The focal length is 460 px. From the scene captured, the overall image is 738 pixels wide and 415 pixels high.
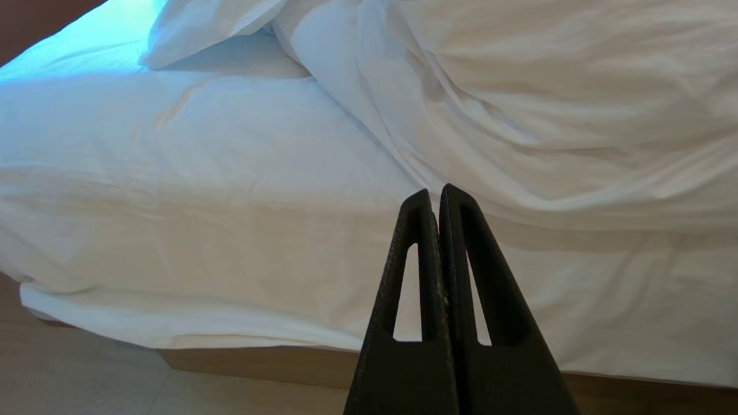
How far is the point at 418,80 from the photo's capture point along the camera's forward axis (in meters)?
0.40

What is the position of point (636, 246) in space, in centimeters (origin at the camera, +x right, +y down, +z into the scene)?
(25.3, 3.7, 41.7)

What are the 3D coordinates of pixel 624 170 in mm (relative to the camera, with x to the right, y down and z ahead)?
(189, -28, 329)

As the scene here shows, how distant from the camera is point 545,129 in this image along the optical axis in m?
0.33

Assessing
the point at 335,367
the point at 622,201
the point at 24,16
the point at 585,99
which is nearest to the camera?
the point at 585,99

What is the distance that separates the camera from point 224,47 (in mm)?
676

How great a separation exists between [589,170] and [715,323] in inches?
10.41

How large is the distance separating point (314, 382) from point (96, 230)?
47.5 cm

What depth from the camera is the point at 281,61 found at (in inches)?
24.88

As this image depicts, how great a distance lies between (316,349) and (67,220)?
0.34m

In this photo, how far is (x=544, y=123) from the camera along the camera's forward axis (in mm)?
325

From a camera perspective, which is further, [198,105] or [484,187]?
[198,105]

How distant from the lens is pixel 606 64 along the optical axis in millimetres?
283

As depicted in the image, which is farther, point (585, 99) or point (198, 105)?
point (198, 105)

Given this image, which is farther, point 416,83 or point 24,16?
point 24,16

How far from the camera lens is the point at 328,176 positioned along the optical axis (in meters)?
0.47

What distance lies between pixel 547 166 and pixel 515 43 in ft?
0.33

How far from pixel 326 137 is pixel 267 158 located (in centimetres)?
6.7

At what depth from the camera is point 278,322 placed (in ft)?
1.98

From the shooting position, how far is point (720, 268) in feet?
1.34

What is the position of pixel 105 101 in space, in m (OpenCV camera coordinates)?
(-0.325, -0.130, 0.590)

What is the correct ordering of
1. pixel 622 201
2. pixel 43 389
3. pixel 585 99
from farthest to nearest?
pixel 43 389 → pixel 622 201 → pixel 585 99

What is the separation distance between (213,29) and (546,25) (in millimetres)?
422
